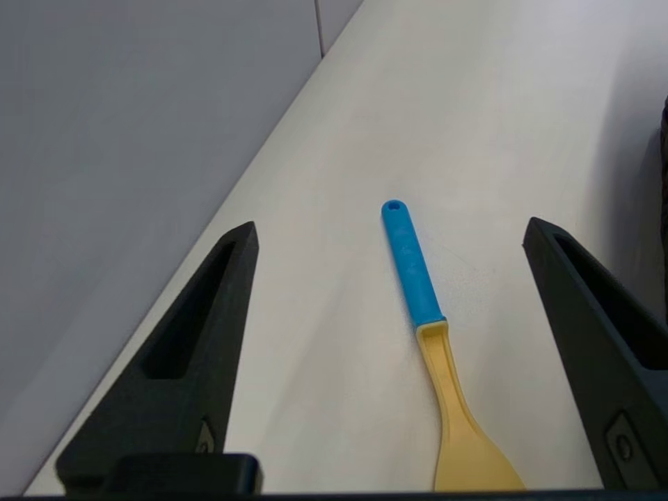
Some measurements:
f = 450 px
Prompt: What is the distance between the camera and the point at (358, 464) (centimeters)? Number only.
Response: 19.7

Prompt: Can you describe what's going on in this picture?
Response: Two dark gripper fingers reach in from the left and right over a pale, smooth surface. Between them lies a utensil with a blue handle and a yellow head that runs off the bottom of the view. A grey surface fills the upper left, and part of a dark object shows at the right edge.

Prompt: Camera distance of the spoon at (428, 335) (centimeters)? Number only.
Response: 21.8

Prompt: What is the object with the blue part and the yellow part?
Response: It is a kitchen utensil that looks like a spatula or flat spoon.

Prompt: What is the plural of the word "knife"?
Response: Knives

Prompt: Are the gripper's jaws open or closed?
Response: Open

